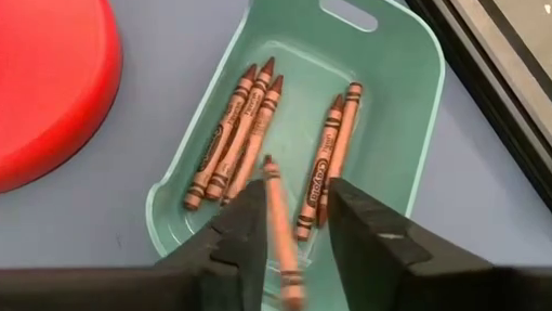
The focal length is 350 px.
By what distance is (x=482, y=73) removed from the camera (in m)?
0.238

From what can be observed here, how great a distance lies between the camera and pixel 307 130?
0.700 ft

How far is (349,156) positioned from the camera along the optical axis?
0.213 metres

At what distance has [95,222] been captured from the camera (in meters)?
0.177

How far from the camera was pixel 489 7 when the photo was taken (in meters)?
1.423

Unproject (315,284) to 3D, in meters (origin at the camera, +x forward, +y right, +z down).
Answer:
(0.179, 0.019, 0.064)

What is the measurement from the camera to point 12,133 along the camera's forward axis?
151 mm

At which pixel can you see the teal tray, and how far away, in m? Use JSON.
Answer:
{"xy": [398, 50], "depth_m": 0.195}

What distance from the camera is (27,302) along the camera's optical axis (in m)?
0.035

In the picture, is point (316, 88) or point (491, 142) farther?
point (491, 142)

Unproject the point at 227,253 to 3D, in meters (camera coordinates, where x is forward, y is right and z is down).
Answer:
(0.064, -0.009, 0.018)

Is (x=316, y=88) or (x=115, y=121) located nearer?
(x=115, y=121)

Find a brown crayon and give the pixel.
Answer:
(279, 231)

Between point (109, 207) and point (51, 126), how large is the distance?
4.9 cm

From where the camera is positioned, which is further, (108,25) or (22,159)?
(108,25)

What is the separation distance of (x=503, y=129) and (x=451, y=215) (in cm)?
7.4

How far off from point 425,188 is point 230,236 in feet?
0.624

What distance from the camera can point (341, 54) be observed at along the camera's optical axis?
21.7 cm

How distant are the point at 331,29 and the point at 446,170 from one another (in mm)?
119
